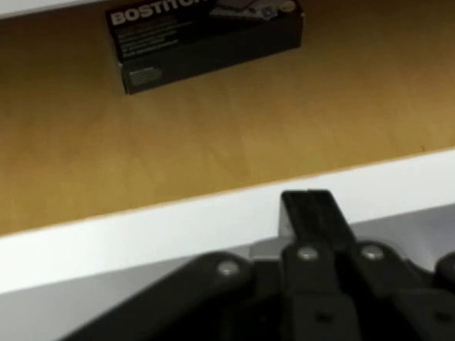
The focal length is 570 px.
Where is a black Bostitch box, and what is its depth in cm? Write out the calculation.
Location: (205, 32)
Endpoints: (115, 52), (297, 1)
Size in pixels = sqrt((297 - 115)^2 + (52 - 1)^2) = 189 px
Physical size ≈ 11.1 cm
Depth = focal length * physical size / size in pixels = 570 * 11.1 / 189 = 33.5 cm
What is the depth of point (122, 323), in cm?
10.2
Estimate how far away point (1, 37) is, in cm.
37.4
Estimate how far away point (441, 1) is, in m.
0.354
